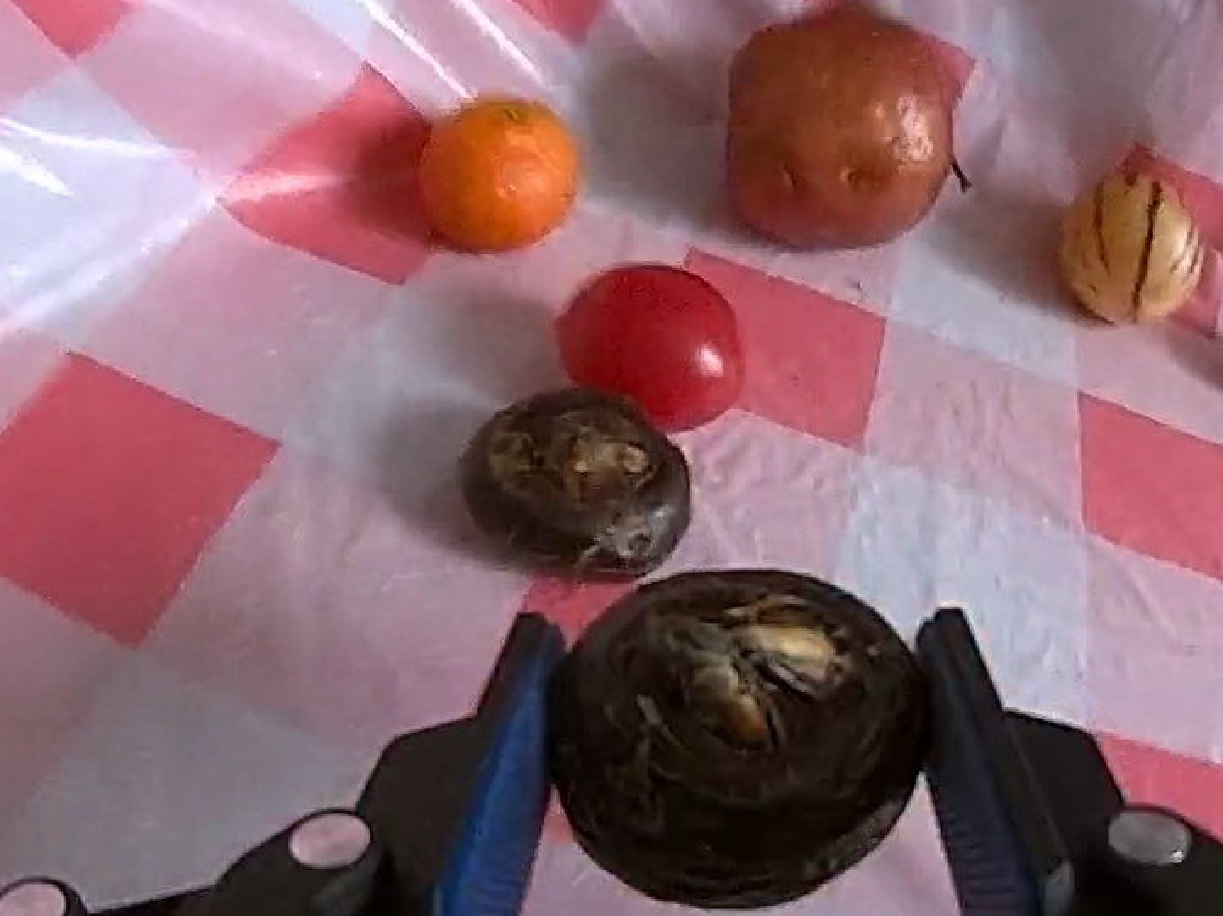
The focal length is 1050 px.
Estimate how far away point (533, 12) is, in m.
0.287
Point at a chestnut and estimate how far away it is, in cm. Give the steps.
Position in the image: (577, 479)
Opposite edges: (486, 422), (680, 540)
Span in the image = sqrt((680 - 486)^2 + (540 - 422)^2) = 227 px
True span ≈ 4.1 cm
Depth = focal length * true span / span in the image = 1050 * 4.1 / 227 = 19.0 cm
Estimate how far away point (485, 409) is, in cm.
21.6
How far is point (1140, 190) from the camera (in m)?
0.289
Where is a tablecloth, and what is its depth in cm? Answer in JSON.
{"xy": [1176, 492], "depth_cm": 26.1}
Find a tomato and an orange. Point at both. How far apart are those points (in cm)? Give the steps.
Tomato: at (650, 343), depth ≈ 20.8 cm
Orange: at (497, 173), depth ≈ 23.9 cm
Offset in the image plane ≈ 5.7 cm
Depth offset = 23.9 - 20.8 = 3.1 cm
Straight-line distance = sqrt(offset in the image plane^2 + depth offset^2) = sqrt(5.7^2 + 3.1^2) = 6.5 cm
